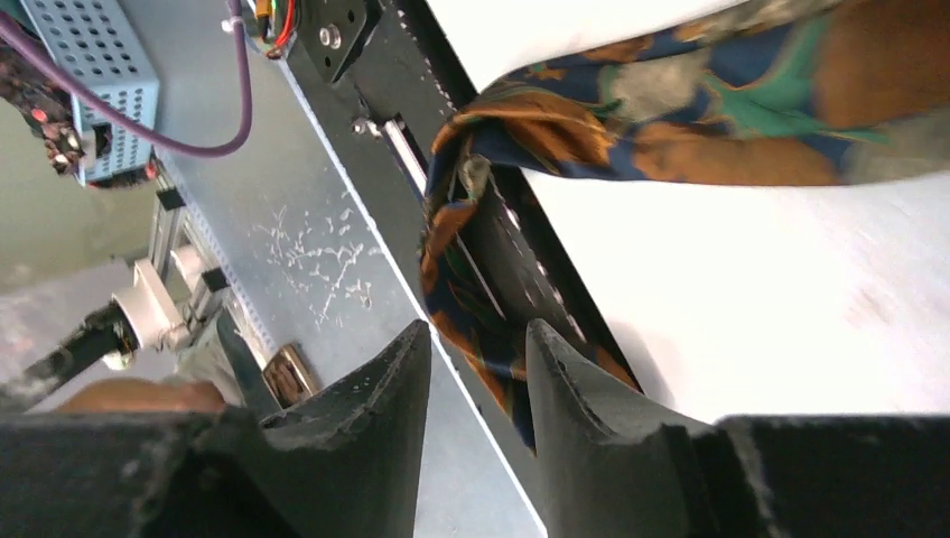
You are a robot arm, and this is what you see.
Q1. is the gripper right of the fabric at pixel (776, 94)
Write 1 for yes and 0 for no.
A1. 0

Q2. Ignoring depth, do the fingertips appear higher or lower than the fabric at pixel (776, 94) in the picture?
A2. lower

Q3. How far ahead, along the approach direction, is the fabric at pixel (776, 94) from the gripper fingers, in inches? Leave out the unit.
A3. 2.4

